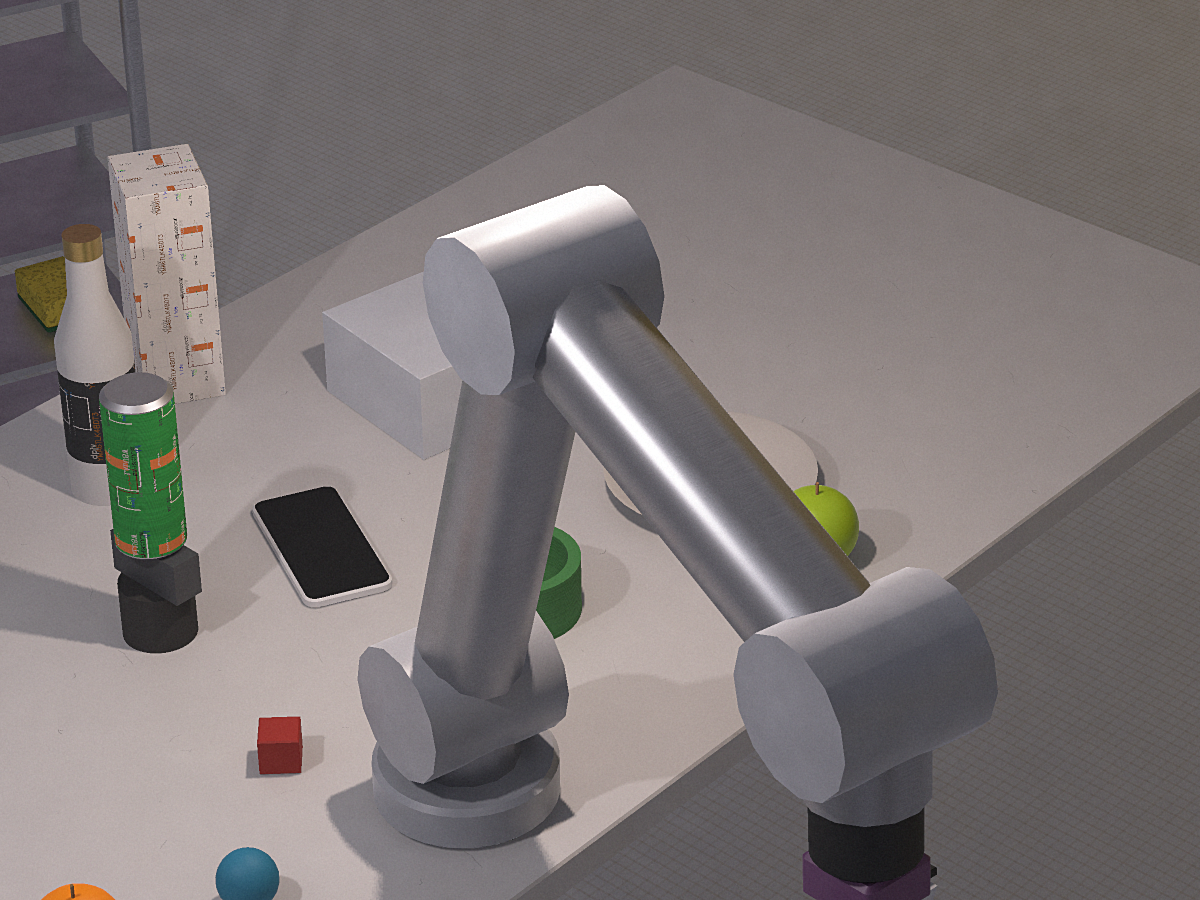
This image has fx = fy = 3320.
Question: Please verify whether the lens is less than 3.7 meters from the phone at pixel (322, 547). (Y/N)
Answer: Y.

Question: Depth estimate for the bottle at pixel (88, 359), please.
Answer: Around 2.56 meters.

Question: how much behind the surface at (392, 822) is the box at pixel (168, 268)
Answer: Around 0.40 meters.

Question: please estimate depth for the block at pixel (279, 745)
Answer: Around 2.33 meters.

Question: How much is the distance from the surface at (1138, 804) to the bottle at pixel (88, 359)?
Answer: Around 1.32 meters.

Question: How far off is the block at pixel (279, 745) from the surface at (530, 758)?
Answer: Around 0.18 meters.

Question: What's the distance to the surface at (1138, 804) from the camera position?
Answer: Around 3.38 meters.

